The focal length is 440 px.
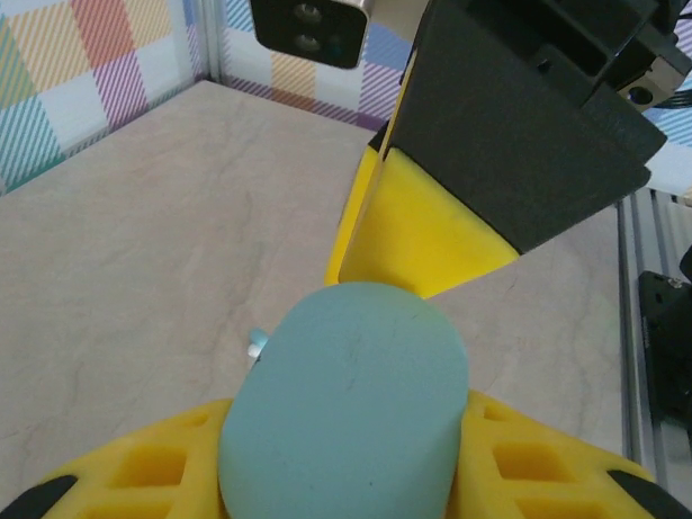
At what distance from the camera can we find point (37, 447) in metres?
0.326

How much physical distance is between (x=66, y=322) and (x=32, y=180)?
25.1cm

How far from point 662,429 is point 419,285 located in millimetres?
419

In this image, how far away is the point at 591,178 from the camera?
0.092 m

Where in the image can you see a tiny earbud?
(255, 343)

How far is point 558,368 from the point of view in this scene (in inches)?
16.84

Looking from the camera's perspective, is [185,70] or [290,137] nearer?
[290,137]

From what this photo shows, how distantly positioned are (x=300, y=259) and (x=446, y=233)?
409 millimetres

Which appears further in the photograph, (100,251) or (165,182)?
(165,182)

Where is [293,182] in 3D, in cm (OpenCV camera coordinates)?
(-7.1, -10.3, 59.4)

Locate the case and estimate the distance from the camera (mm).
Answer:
[348,409], 74 mm

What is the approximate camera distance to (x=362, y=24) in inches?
5.77

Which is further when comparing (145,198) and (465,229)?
(145,198)

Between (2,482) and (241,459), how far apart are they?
1.162 feet

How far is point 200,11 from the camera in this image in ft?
2.458

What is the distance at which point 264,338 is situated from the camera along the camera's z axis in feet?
1.323

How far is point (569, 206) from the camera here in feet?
0.301

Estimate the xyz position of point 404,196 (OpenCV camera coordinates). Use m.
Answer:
(0.012, -0.013, 0.092)

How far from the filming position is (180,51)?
29.67 inches
